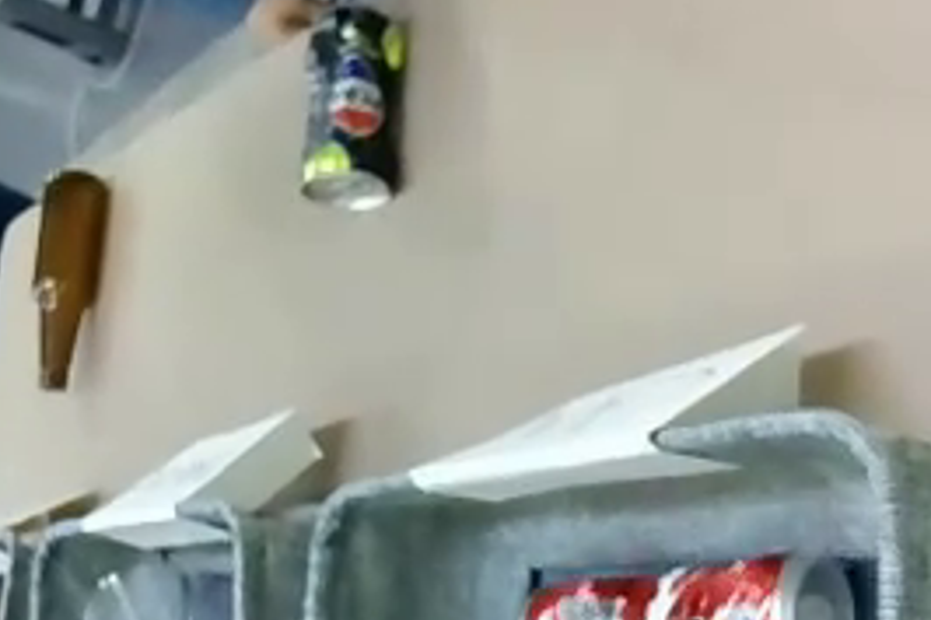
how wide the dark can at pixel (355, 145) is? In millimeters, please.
My estimate is 52 mm.
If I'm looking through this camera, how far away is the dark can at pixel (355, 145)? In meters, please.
0.700 m from the camera.
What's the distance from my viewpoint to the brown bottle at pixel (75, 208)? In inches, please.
42.8 in or so.
